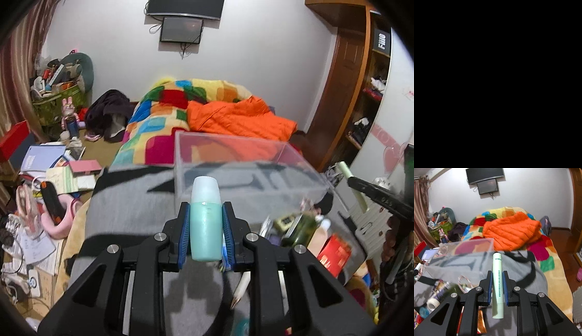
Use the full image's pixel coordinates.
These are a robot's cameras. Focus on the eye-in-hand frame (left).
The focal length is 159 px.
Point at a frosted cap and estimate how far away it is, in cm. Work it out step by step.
Position in the image: (205, 190)
Edges: (192, 189), (218, 190)
Span in the image = √((218 - 192)² + (190 - 189)²) = 26 px
True span ≈ 2.1 cm
Distance = focal length · true span / span in the image = 159 · 2.1 / 26 = 12.8 cm
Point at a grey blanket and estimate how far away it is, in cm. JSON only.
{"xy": [124, 214], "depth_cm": 20.3}
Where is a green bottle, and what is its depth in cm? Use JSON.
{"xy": [300, 230], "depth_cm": 18.1}
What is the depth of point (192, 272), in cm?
15.8
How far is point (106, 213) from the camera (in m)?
0.201
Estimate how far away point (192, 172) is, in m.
0.315
